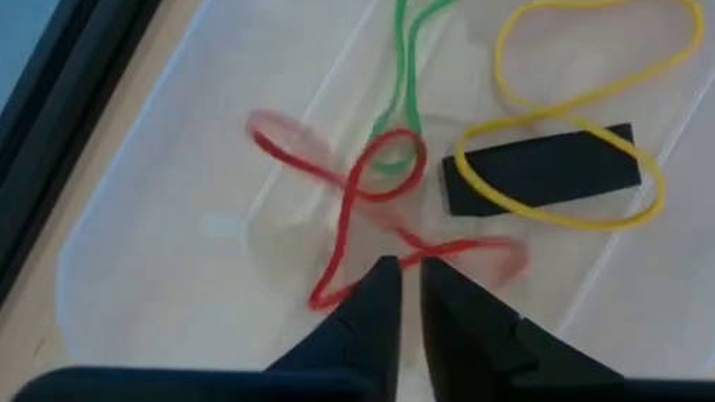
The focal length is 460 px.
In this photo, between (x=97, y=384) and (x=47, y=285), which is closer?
(x=97, y=384)

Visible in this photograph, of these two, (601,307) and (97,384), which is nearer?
(97,384)

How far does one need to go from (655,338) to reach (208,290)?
161 mm

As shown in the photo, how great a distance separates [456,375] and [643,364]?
12.2 cm

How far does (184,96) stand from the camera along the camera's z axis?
6.72 inches

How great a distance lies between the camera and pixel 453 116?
0.165 m

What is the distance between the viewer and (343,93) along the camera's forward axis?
16.8 cm

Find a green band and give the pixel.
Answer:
(410, 66)

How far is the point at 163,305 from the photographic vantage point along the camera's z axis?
0.171 meters

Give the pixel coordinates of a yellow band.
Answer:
(578, 107)

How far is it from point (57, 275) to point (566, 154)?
0.613 ft

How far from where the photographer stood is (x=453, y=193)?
0.155 m

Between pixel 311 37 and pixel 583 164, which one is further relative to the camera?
pixel 311 37

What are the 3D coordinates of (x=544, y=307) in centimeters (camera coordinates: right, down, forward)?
(6.6, 3.8, 16.3)

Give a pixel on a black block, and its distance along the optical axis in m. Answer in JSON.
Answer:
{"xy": [543, 171], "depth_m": 0.146}

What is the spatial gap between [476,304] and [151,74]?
0.149m

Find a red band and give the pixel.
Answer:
(346, 214)

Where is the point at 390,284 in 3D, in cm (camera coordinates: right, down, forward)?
(0.6, 1.6, 8.8)

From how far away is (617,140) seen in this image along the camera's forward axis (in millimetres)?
145

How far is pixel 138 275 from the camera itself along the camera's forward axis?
0.171 meters

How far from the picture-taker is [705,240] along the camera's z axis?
161 millimetres
